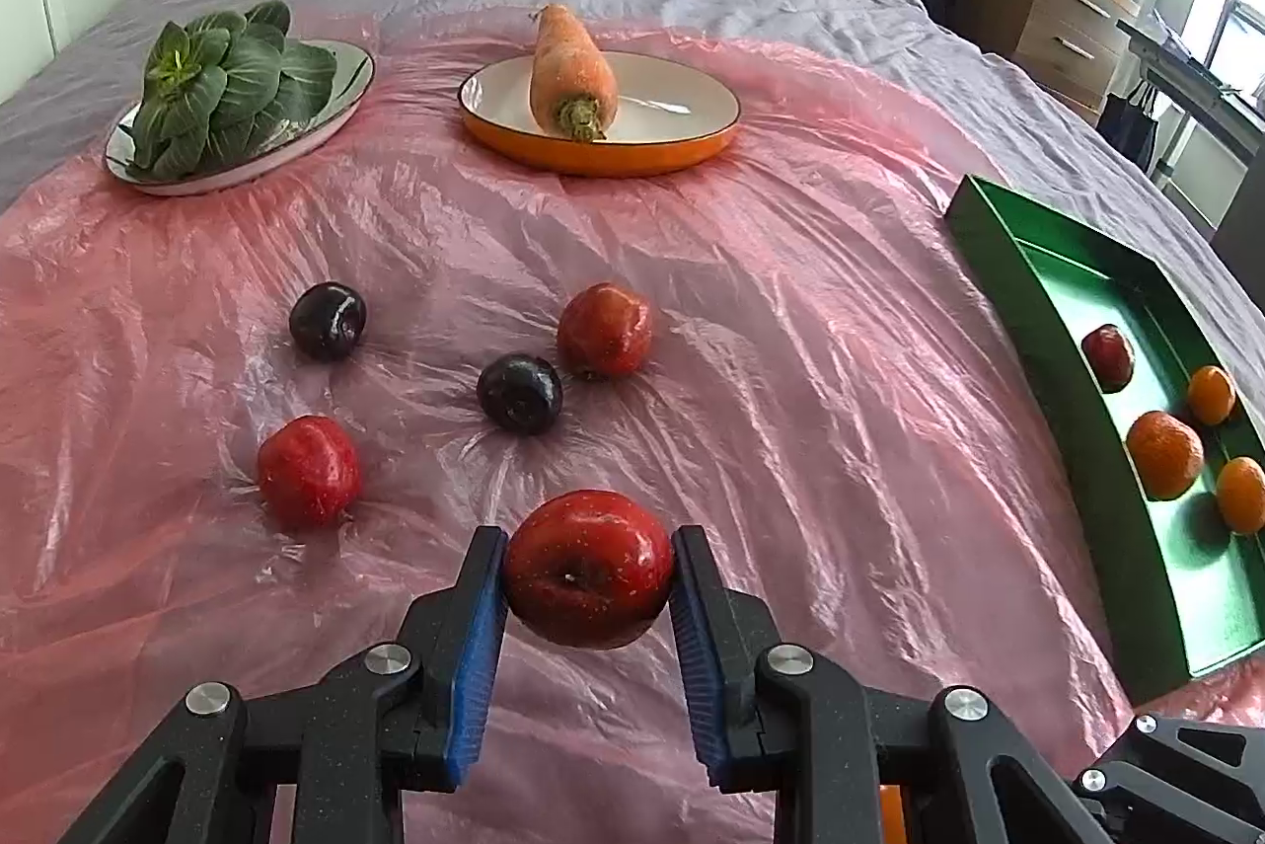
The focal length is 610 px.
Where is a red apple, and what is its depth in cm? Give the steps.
Position in the image: (588, 566)
Edges: (506, 554), (669, 582)
Apparent size = √((669 - 506)² + (582 - 554)²) = 165 px
Physical size ≈ 2.9 cm
Distance from the camera = focal length × physical size / apparent size = 610 × 2.9 / 165 = 10.7 cm
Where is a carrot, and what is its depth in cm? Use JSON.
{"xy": [571, 80], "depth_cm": 29.0}
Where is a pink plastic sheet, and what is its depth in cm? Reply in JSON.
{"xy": [73, 548], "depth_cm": 13.7}
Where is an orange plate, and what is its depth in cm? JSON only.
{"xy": [676, 119], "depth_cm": 34.3}
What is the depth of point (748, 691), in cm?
7.3
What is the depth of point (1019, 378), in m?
0.220
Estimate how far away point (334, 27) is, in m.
0.406
